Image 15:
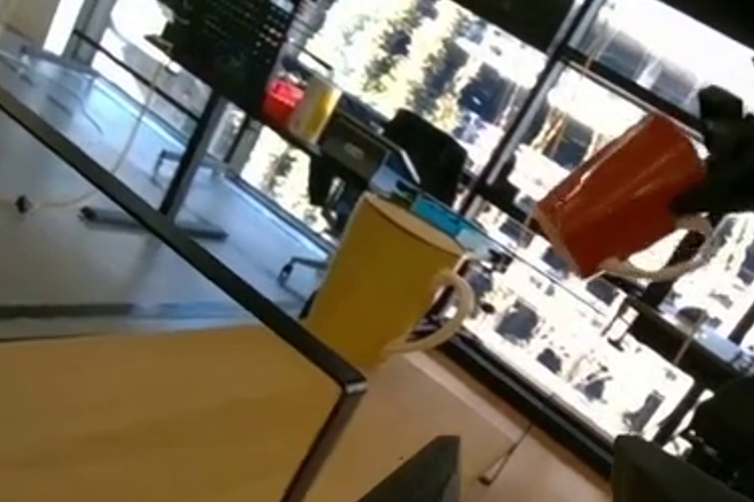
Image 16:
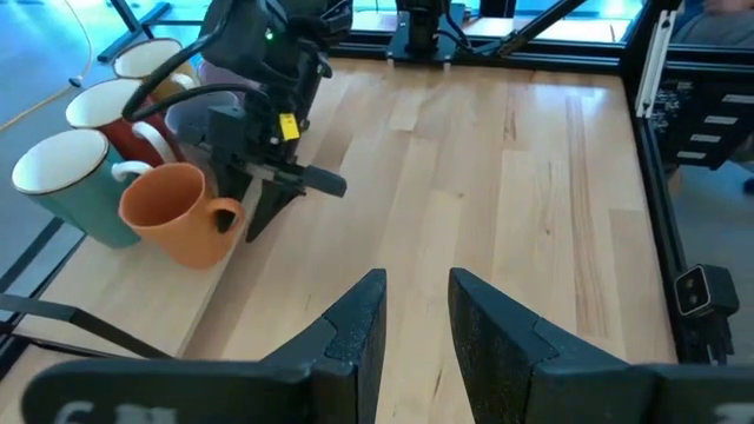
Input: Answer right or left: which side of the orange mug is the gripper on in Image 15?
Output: left
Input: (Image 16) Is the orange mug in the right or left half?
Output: left
